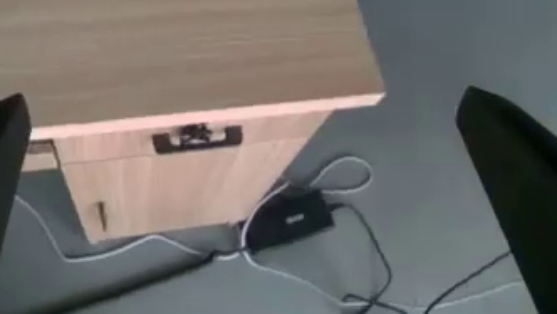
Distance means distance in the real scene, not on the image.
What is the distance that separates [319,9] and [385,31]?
101.7cm

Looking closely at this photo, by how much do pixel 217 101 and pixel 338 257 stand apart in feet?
2.835

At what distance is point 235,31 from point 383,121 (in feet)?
3.160

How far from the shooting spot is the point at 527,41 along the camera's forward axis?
1.744m

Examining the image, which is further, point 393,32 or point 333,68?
point 393,32

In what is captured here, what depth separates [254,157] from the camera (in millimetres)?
784

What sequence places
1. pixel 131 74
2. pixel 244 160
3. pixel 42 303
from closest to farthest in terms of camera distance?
1. pixel 131 74
2. pixel 244 160
3. pixel 42 303

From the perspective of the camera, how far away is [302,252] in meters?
1.331

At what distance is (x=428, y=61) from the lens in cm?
161.8

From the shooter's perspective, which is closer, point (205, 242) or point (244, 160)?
point (244, 160)

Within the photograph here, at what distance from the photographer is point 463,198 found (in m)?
1.503

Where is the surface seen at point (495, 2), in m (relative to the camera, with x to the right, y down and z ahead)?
(0.653, -0.474, 1.759)

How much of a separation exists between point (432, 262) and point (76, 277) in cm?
85.5

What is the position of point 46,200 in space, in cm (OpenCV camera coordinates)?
(-53.0, 10.0, 119.1)

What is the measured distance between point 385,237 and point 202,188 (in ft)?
2.139

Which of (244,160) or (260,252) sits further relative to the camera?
(260,252)

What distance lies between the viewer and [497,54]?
1695 millimetres

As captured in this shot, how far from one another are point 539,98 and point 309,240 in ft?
2.742

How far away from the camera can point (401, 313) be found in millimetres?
1361

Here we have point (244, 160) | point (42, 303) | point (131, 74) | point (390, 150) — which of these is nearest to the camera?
point (131, 74)

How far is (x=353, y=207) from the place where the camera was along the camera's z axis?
140.5 centimetres

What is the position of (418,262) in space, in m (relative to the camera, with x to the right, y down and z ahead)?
(0.335, 0.257, 1.412)

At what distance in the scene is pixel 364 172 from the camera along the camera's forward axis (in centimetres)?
144.1
